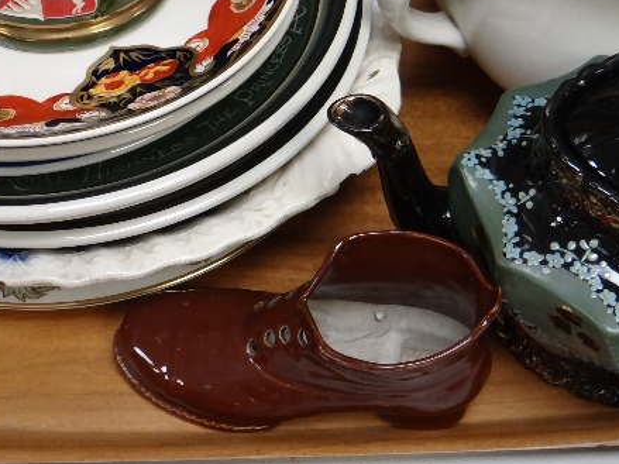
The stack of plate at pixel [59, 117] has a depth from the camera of forty-nine centimetres.
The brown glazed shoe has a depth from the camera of forty-seven centimetres.
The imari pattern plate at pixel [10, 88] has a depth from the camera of fifty-one centimetres.
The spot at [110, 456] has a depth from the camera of fifty centimetres.
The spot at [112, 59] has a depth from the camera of fifty-two centimetres.
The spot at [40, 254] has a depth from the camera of fifty centimetres.
